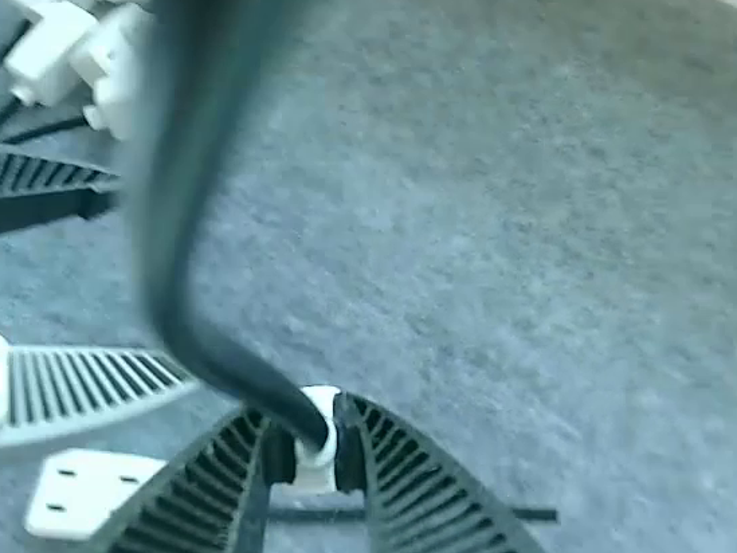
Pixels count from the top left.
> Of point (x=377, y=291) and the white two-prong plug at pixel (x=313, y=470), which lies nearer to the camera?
The white two-prong plug at pixel (x=313, y=470) is nearer.
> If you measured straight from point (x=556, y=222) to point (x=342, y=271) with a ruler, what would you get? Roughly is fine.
About 106 millimetres, straight-line.
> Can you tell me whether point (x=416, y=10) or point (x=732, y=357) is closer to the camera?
Point (x=732, y=357) is closer.
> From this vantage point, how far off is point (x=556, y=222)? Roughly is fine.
Looks like 291 millimetres.
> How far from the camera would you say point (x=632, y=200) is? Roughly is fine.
299 millimetres.
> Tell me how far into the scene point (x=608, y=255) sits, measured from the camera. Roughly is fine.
Estimated at 284 millimetres.
